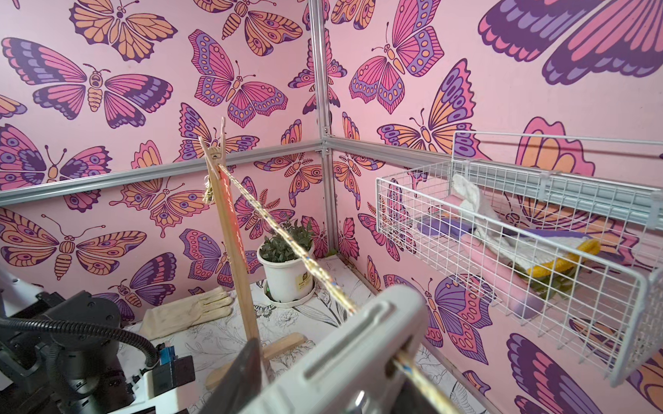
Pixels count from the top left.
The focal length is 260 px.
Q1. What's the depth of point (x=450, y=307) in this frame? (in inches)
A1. 21.9 in

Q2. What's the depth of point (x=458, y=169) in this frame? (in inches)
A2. 16.7 in

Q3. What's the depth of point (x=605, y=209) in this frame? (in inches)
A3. 11.2 in

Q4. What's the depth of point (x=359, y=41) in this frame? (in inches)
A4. 25.0 in

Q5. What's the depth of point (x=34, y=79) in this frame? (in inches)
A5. 21.4 in

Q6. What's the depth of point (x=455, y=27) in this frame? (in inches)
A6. 16.7 in

